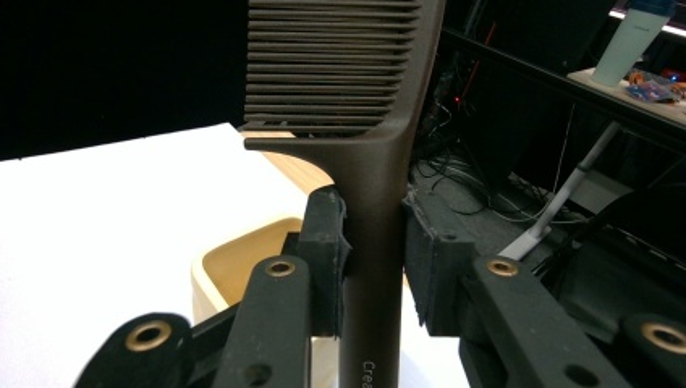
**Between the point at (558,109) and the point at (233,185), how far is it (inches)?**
61.6 in.

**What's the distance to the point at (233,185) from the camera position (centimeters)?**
42.3 cm.

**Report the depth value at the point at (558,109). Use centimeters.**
150.7 cm.

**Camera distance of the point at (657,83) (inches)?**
35.3 in.

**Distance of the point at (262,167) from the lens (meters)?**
0.467 m.

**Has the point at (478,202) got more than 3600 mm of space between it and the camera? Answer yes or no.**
No.

